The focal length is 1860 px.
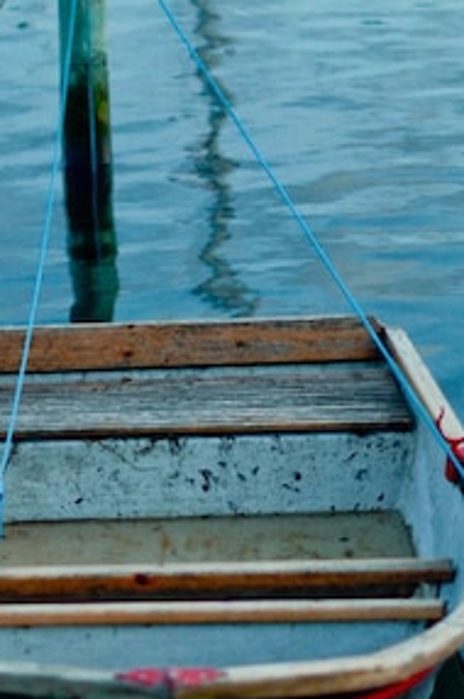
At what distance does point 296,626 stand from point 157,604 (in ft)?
1.88

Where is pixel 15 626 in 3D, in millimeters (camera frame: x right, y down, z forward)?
(-787, 1008, 6716)

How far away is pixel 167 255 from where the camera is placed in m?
14.1

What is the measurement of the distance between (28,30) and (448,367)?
34.0ft

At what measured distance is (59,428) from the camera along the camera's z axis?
28.7ft

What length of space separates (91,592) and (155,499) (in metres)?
1.74

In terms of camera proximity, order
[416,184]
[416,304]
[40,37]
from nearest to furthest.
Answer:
[416,304], [416,184], [40,37]

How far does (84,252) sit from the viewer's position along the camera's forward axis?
45.7ft

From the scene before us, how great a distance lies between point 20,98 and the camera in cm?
1814

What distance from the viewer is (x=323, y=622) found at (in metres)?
6.71

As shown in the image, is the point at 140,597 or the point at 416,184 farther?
the point at 416,184

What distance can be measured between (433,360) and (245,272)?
2.23m

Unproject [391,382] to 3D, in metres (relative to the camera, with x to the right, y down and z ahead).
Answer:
(0.79, 0.16, 9.17)

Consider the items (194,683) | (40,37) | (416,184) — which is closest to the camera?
(194,683)

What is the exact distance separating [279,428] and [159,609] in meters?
2.13

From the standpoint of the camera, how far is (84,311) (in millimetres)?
13123

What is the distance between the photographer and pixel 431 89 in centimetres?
1816

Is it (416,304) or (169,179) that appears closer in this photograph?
(416,304)

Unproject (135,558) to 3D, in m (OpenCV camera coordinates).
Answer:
(-0.43, 0.93, 8.23)

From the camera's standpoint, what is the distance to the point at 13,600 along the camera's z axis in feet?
24.0

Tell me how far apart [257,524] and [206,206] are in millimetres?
6780

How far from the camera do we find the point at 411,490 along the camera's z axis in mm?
8635

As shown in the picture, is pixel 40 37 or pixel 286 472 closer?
pixel 286 472
